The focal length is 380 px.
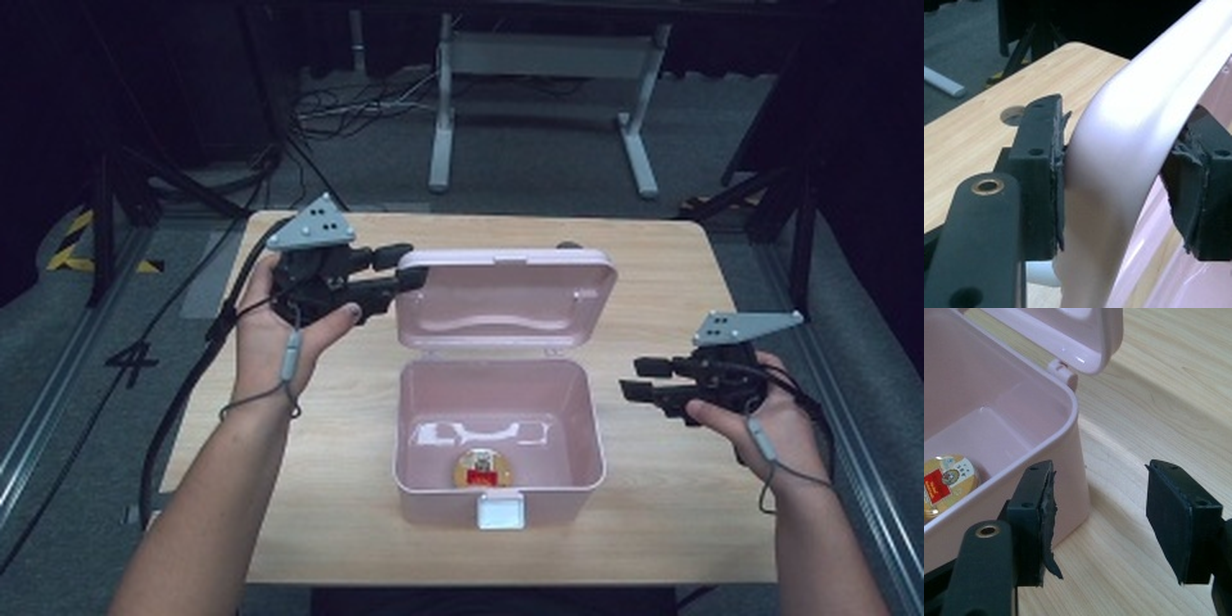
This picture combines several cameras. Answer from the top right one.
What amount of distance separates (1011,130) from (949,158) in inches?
3.61

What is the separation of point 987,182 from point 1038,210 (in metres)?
0.014

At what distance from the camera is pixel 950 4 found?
2.484m

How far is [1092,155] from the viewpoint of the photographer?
90 mm

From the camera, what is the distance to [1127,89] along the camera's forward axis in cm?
9.4

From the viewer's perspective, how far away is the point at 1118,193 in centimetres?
8.8

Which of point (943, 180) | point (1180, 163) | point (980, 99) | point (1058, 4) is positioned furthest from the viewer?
point (1058, 4)

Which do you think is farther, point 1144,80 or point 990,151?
point 990,151

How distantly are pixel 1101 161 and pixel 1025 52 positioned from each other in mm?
1588

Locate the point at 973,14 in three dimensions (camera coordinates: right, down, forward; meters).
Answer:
(-0.675, -0.901, 2.387)

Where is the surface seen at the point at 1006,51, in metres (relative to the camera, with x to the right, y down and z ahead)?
(-0.308, -0.444, 1.602)

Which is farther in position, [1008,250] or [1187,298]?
[1187,298]

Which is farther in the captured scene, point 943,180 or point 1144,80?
point 943,180

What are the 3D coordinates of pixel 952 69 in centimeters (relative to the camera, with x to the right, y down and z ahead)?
(-63.6, -42.8, 189.7)

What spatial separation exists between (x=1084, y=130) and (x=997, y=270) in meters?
0.046

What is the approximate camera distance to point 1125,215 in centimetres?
9.0

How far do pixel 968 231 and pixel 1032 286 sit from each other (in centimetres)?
31.7

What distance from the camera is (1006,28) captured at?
4.904ft

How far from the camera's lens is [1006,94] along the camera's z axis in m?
0.589

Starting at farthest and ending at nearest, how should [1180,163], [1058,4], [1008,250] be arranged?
[1058,4]
[1180,163]
[1008,250]

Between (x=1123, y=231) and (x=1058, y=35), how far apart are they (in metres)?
1.548

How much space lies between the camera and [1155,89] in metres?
0.093

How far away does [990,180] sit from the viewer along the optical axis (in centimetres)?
7.6
